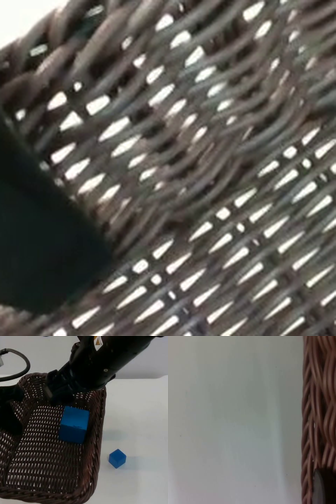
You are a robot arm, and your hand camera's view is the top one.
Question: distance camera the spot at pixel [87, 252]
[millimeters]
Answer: 195 mm.

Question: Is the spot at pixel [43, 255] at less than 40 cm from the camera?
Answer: Yes.

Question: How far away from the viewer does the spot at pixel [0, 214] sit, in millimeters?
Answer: 175 mm.

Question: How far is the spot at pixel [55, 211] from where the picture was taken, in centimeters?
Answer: 18.3 cm.

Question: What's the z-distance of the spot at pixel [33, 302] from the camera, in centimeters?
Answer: 19.5 cm.

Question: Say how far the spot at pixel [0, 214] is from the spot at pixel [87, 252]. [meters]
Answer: 0.027 m.

